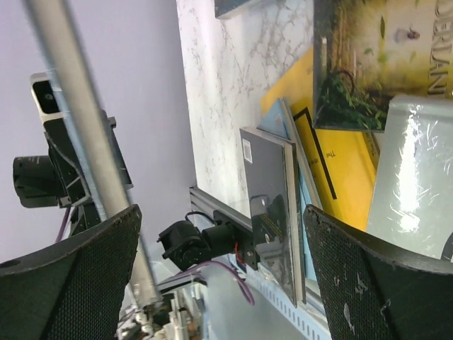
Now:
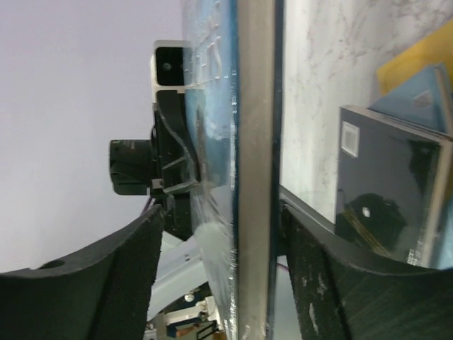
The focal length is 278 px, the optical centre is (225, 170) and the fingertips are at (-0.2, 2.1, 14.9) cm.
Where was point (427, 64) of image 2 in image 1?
[277, 98]
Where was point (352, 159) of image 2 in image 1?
[250, 165]
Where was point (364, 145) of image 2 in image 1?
[254, 154]
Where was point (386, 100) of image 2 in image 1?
[264, 121]
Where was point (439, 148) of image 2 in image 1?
[283, 149]
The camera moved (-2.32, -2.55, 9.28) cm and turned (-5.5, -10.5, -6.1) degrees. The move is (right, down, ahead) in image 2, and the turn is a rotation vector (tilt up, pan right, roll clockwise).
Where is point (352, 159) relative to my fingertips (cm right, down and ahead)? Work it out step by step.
In image 1: (250, 165)
Lens distortion: small
With the camera's turn undone = (250, 165) rotated by (5.5, 10.5, 6.1) degrees = (305, 143)
Parallax in x = 305 − 352 = -47 px
Pixels from centre = 305 − 225 = 80 px
Depth = (focal length × move right − pixels from centre × move ahead) ÷ parallax = (278 × (-2.32) − 80 × 9.28) ÷ (-47) = (-644.96 − 742.4) ÷ (-47) = -1387.36 ÷ (-47) = 29.5 cm
Right of the camera = (x − centre x) × depth ÷ focal length = (352 − 225) × 29.5 ÷ 278 = 13.5 cm
Down from the camera = (y − centre y) × depth ÷ focal length = (159 − 170) × 29.5 ÷ 278 = -1.2 cm
From the fingertips = (right, down, depth) − fingertips = (13.5, -1.2, 29.5) − (-0.2, 2.1, 14.9) = (13.7, -3.3, 14.6) cm
If I closed now, would that point be between the fingertips? no
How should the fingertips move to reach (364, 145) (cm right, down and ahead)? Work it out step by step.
In image 1: (254, 154)
Lens distortion: small
With the camera's turn undone = (254, 154) rotated by (5.5, 10.5, 6.1) degrees = (311, 132)
Parallax in x = 311 − 364 = -53 px
Pixels from centre = 311 − 225 = 86 px
Depth = (focal length × move right − pixels from centre × move ahead) ÷ parallax = (278 × (-2.32) − 86 × 9.28) ÷ (-53) = (-644.96 − 798.08) ÷ (-53) = -1443.04 ÷ (-53) = 27.2 cm
Right of the camera ≈ 13.8 cm
Down from the camera ≈ -2.5 cm
From the fingertips = (right, down, depth) − fingertips = (13.8, -2.5, 27.2) − (-0.2, 2.1, 14.9) = (14.0, -4.6, 12.3) cm
If I closed now, would that point be between the fingertips? no
